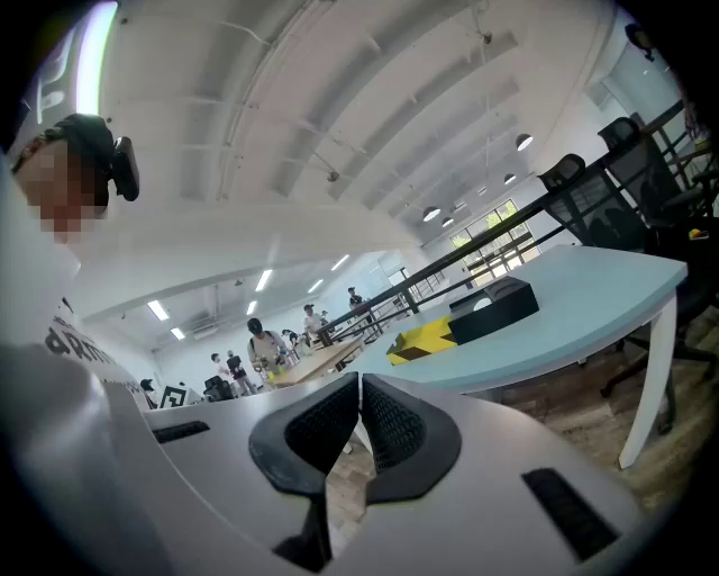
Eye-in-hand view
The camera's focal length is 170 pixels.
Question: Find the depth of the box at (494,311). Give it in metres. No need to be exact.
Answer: 0.38 metres

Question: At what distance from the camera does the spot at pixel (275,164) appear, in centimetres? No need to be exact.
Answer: 238 centimetres

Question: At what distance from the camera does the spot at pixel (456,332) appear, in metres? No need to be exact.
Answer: 0.44 metres

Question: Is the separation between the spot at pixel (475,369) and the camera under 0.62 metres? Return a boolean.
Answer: True

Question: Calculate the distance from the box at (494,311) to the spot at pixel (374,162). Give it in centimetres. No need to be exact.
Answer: 422 centimetres

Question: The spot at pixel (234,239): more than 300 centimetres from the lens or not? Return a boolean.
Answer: False

